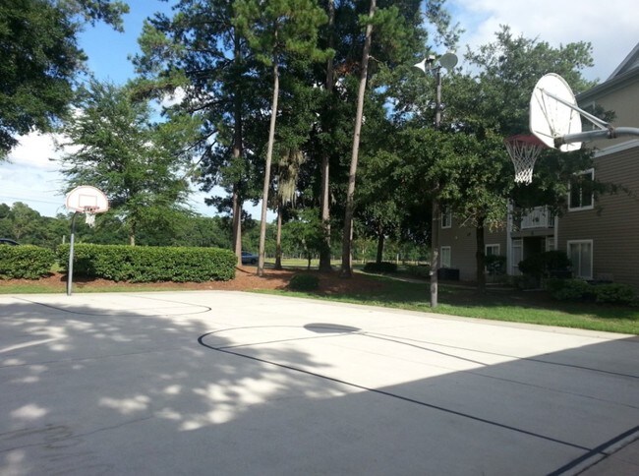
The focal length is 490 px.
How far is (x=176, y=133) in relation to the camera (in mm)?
26219

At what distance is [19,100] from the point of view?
20.2m

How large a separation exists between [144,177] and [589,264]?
20299mm

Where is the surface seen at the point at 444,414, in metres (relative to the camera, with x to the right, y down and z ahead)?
(1.24, 1.74, 4.83)

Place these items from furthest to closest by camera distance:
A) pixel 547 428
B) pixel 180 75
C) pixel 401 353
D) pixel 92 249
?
pixel 180 75 → pixel 92 249 → pixel 401 353 → pixel 547 428

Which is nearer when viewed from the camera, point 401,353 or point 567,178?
point 401,353

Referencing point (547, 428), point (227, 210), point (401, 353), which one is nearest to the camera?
point (547, 428)

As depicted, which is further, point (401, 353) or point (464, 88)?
point (464, 88)

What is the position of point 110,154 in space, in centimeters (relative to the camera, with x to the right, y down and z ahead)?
(-981, -390, 2295)

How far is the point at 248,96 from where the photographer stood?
90.1 feet

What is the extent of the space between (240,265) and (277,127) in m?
8.57

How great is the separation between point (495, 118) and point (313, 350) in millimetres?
11369

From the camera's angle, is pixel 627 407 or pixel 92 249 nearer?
pixel 627 407

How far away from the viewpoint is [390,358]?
24.2 ft

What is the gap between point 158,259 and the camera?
71.3 ft

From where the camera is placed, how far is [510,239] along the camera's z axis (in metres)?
27.8

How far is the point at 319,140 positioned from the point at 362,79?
5014 millimetres

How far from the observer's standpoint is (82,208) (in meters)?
17.4

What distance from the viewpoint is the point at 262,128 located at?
95.3ft

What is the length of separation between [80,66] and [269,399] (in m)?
24.8

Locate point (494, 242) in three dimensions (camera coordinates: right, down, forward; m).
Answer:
(10.59, 0.27, 29.48)

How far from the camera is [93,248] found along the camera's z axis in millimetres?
20141

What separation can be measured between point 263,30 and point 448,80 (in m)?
11.3
